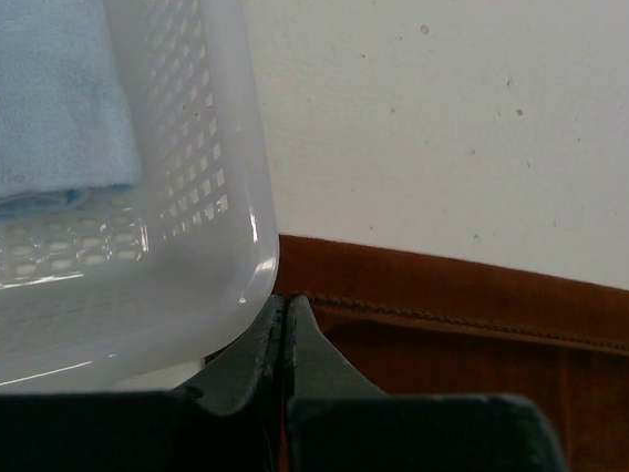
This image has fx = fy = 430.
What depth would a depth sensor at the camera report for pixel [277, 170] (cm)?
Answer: around 27.4 centimetres
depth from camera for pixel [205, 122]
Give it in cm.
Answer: around 17.1 centimetres
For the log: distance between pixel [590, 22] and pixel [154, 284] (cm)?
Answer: around 47.5 centimetres
